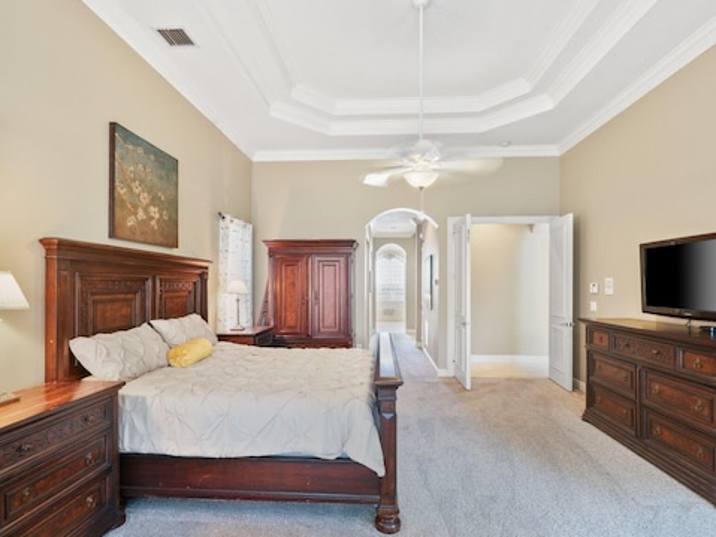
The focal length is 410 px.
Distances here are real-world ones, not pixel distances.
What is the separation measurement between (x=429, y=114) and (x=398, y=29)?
1.57 m

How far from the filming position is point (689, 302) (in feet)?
10.0

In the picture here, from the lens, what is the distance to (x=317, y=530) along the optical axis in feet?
7.30

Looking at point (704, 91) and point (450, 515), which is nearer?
point (450, 515)

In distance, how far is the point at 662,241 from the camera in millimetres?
3316

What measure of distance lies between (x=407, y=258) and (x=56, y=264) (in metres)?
10.4

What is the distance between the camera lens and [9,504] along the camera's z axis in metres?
1.60

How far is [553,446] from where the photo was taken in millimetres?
3350

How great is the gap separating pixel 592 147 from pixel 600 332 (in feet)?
7.76

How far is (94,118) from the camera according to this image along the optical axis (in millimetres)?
2832

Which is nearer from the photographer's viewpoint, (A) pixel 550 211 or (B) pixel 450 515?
(B) pixel 450 515

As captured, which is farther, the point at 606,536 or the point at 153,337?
the point at 153,337

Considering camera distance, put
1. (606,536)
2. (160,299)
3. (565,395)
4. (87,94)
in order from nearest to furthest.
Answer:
(606,536) → (87,94) → (160,299) → (565,395)

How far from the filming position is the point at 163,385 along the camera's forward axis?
96.7 inches

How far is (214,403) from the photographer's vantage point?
2302 millimetres

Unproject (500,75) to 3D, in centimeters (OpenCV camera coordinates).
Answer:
(146, -198, 425)

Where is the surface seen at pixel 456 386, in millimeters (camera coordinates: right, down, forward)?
(1278, 1538, 5223)

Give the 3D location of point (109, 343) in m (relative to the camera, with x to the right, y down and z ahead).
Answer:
(-1.59, 0.48, 2.59)

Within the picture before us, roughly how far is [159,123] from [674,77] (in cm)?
442

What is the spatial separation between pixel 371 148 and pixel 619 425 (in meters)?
4.32

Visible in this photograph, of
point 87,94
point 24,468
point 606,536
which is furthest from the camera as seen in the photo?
point 87,94

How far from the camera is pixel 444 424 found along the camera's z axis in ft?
12.7

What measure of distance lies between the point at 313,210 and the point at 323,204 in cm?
18
